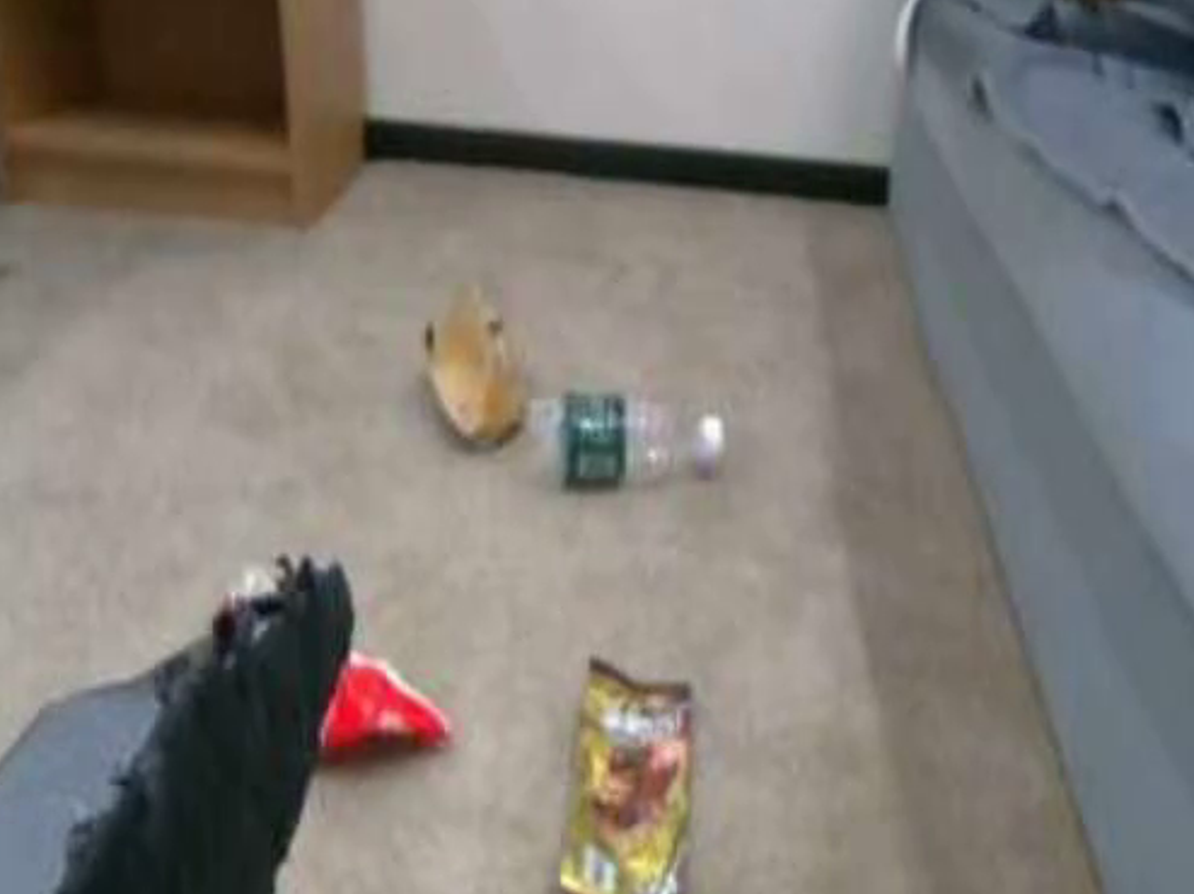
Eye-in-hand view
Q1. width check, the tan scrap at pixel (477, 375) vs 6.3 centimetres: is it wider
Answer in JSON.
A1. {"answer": true}

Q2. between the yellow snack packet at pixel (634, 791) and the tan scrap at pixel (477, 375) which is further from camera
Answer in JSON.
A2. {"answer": "tan scrap"}

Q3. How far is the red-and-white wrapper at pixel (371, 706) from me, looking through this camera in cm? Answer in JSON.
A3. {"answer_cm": 75.7}

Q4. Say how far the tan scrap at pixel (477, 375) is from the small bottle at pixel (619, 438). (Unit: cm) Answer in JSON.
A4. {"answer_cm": 17.6}

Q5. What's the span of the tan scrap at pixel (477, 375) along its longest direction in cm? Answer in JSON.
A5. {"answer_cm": 14.5}

